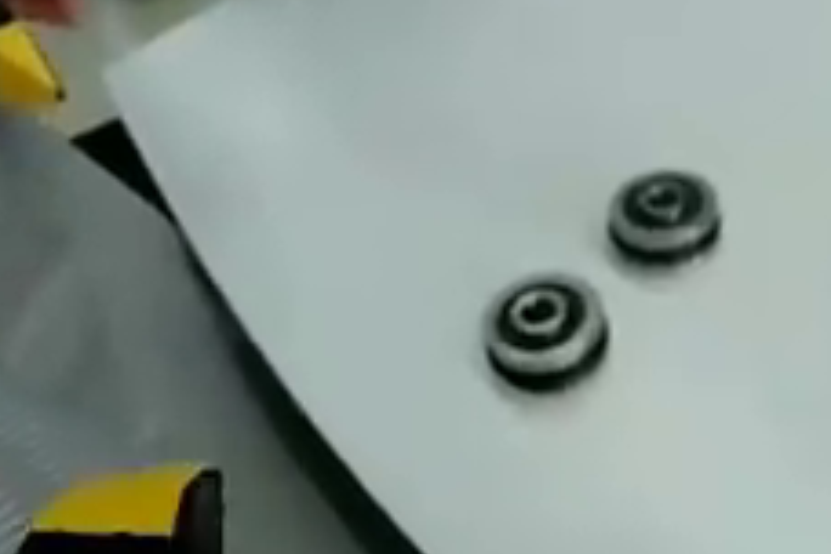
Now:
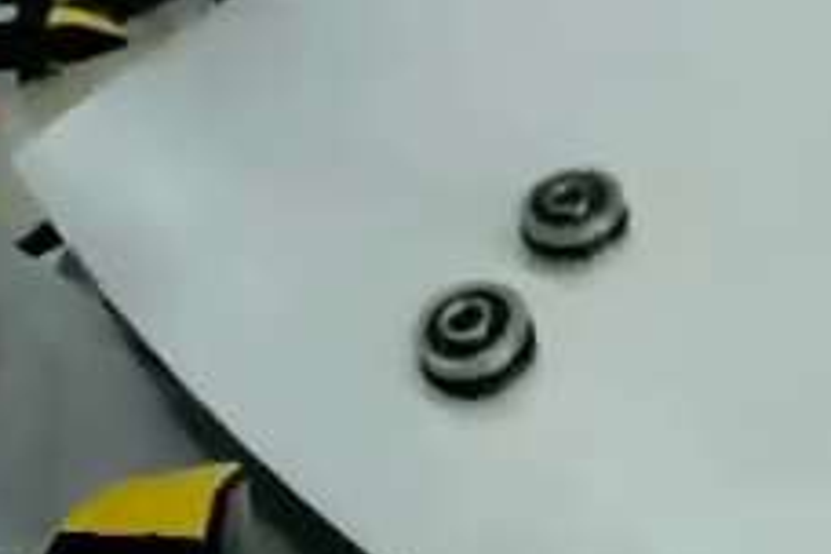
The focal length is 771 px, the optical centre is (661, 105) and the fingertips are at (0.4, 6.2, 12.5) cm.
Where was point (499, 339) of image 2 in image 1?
[572, 336]
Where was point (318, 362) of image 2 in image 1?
[385, 331]
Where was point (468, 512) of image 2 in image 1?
[519, 508]
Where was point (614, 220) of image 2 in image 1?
[705, 228]
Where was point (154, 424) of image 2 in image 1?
[215, 360]
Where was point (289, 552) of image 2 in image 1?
[319, 500]
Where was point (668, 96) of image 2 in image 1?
[778, 106]
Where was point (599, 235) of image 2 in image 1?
[689, 242]
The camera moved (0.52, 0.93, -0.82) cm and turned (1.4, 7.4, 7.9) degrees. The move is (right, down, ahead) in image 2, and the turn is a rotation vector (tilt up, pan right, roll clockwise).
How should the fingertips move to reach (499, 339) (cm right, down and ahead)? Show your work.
In image 1: (572, 336)
Lens distortion: too large to triangulate
Depth ≈ 24.7 cm
Right of the camera ≈ -5.4 cm
Down from the camera ≈ 7.9 cm
Offset = (right, down, depth) - fingertips = (-5.4, 7.9, 24.7) - (0.4, 6.2, 12.5) = (-5.8, 1.7, 12.2) cm
Would the fingertips close on that exact spot? no
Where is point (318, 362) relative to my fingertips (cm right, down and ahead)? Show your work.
In image 1: (385, 331)
Lens distortion: too large to triangulate
Depth ≈ 27.1 cm
Right of the camera ≈ -13.5 cm
Down from the camera ≈ 10.1 cm
Offset = (right, down, depth) - fingertips = (-13.5, 10.1, 27.1) - (0.4, 6.2, 12.5) = (-13.9, 3.9, 14.6) cm
Would the fingertips close on that exact spot? no
